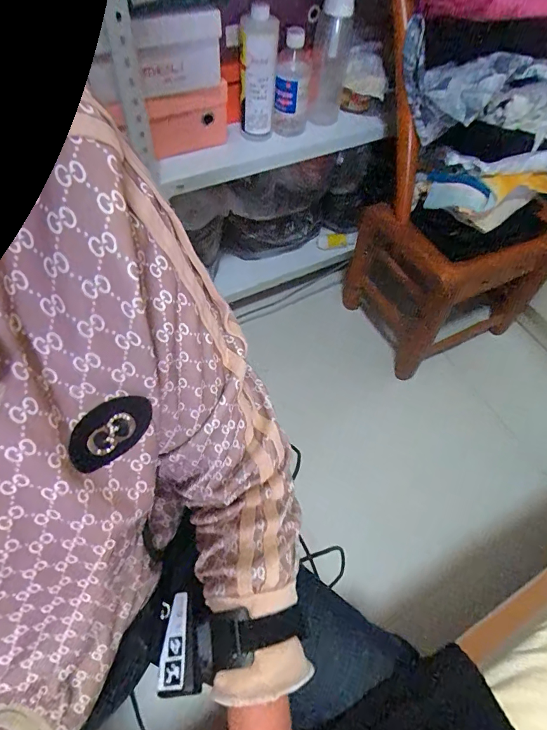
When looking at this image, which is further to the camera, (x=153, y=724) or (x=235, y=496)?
(x=153, y=724)

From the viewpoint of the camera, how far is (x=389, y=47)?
2.322 feet

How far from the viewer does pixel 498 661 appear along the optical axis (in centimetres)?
40.6

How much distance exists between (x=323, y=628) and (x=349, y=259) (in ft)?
2.933

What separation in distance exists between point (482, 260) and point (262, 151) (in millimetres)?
512

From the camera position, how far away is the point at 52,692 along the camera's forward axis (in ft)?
0.832

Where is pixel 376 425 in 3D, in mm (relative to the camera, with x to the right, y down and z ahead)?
(369, 217, 1513)

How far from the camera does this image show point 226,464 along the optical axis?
0.295 metres

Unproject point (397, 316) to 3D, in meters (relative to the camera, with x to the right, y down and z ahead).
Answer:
(0.318, -0.125, 1.086)

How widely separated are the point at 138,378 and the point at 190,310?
51 millimetres

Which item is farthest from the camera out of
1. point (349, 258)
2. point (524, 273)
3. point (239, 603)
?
point (349, 258)

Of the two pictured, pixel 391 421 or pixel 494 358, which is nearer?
pixel 494 358

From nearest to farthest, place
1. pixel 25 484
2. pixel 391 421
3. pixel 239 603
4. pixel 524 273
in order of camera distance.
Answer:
1. pixel 25 484
2. pixel 239 603
3. pixel 524 273
4. pixel 391 421

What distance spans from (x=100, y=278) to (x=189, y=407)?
10.4cm

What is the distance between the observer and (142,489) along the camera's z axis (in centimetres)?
20.8

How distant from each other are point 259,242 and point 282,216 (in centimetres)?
8.6

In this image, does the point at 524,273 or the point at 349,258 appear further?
the point at 349,258

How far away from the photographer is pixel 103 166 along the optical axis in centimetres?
14.8

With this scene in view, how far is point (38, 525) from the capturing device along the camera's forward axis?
0.174 m

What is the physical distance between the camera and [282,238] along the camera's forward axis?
1.057 meters

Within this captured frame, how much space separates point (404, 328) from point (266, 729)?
0.937 metres

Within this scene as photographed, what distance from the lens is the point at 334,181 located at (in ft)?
3.285

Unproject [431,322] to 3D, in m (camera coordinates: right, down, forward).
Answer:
(0.383, -0.104, 1.027)
